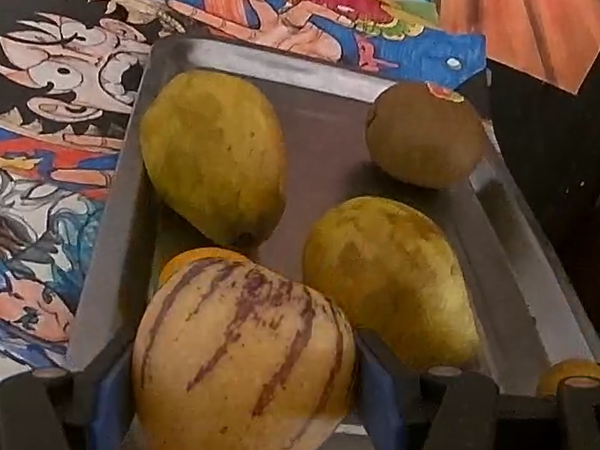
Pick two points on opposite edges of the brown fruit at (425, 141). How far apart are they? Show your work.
Actual size ≈ 4.6 cm
Edge pixels: (414, 185), (437, 94)
Size in pixels = √((437 − 414)² + (185 − 94)²) = 94 px
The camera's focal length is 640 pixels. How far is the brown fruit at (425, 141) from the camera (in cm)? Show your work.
Distance from the camera = focal length × actual size ÷ size in pixels = 640 × 4.6 ÷ 94 = 31.3 cm
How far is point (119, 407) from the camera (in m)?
0.113
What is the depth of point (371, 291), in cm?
18.7
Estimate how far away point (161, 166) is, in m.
0.232
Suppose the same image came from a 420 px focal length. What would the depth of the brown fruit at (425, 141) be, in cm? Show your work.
Distance from the camera = focal length × actual size ÷ size in pixels = 420 × 4.6 ÷ 94 = 20.6 cm
